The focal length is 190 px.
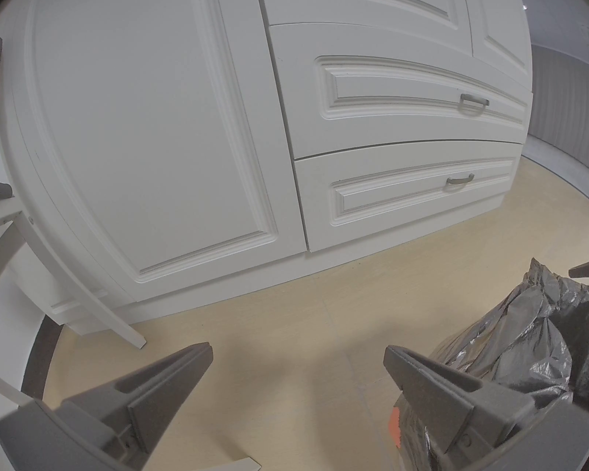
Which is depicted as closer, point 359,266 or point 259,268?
point 259,268

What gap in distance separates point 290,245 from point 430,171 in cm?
33.1

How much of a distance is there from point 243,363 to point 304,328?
0.13 metres

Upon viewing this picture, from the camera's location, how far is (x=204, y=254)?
12.83 inches

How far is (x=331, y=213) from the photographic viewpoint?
341 millimetres

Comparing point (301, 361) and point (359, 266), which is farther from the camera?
point (359, 266)

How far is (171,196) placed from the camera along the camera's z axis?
0.25 metres

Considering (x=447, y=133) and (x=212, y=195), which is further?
(x=447, y=133)

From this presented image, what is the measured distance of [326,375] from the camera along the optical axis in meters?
0.26

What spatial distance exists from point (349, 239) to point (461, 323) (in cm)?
29.0

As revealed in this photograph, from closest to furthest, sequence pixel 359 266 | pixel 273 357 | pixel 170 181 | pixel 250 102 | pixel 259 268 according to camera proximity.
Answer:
pixel 250 102 → pixel 170 181 → pixel 273 357 → pixel 259 268 → pixel 359 266

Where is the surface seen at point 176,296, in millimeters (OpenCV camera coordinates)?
(-266, 132, 371)

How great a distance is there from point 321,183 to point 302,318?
0.837 ft

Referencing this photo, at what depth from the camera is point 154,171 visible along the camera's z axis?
225mm

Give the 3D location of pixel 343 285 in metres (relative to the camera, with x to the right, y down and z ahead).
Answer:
(0.108, 0.109, 0.398)

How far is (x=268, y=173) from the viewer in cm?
27.2

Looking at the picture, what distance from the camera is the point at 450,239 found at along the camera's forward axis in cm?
44.0

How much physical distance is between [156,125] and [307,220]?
27.0 centimetres

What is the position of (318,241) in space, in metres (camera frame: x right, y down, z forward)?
(0.046, 0.010, 0.368)

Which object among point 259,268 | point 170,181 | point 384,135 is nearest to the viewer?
point 170,181

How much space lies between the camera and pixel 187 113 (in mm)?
199

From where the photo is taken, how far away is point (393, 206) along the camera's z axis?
0.37m

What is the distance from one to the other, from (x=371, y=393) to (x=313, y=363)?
109mm
